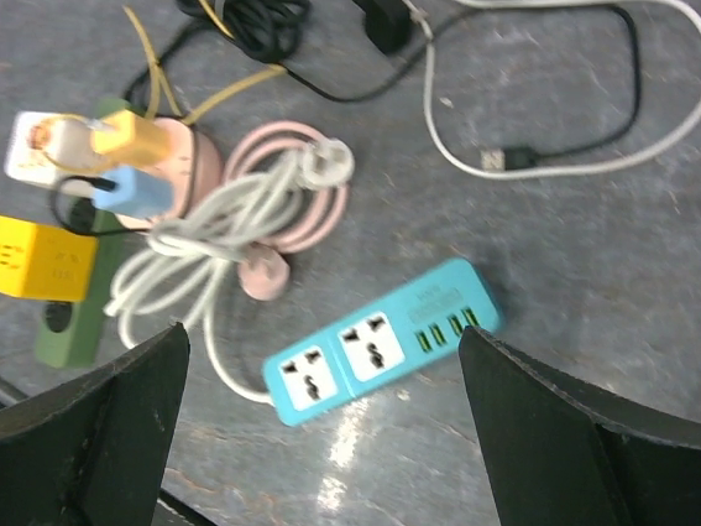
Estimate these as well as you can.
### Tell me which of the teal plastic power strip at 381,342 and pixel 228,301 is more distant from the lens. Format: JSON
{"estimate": "pixel 228,301"}

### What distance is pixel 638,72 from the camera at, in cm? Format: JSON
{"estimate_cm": 29.7}

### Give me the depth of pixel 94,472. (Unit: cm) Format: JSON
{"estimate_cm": 8.7}

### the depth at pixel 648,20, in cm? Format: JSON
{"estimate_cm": 29.9}

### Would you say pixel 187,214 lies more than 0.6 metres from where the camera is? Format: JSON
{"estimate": false}

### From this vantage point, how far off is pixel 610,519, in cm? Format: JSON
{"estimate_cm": 7.2}

